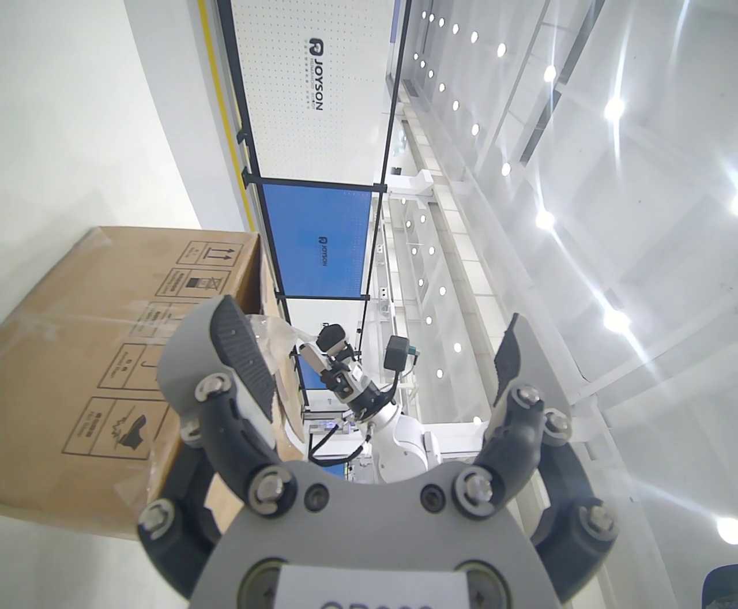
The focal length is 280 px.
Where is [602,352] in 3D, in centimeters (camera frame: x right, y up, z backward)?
(404.2, -85.7, -479.0)

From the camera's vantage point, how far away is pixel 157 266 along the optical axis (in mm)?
226

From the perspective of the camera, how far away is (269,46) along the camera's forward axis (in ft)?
5.17

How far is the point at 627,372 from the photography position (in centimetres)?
435.1

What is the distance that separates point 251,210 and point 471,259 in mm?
5930

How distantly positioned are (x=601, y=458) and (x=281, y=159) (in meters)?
6.59

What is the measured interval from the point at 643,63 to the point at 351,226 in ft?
17.46

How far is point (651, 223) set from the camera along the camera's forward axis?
156.99 inches

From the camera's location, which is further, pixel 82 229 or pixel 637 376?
pixel 637 376

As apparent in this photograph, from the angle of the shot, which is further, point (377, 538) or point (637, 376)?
point (637, 376)

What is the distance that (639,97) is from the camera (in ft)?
12.46

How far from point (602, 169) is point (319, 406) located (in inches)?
266.11

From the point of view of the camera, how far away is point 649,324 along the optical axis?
13.483ft

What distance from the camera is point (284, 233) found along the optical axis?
2609 mm

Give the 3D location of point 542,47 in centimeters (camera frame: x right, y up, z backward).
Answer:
(323.3, 502.9, -494.8)

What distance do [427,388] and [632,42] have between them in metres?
7.69

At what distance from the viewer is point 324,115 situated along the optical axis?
1.89 meters

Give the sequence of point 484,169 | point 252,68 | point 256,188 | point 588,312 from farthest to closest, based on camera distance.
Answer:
point 484,169 → point 588,312 → point 256,188 → point 252,68

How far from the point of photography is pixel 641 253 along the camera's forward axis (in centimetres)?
417.1

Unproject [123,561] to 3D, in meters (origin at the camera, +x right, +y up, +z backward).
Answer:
(-0.296, -0.299, -0.284)

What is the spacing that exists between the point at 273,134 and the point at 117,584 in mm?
2346

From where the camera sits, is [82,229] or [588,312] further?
[588,312]

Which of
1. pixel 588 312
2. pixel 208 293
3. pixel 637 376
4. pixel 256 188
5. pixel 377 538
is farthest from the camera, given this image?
pixel 588 312
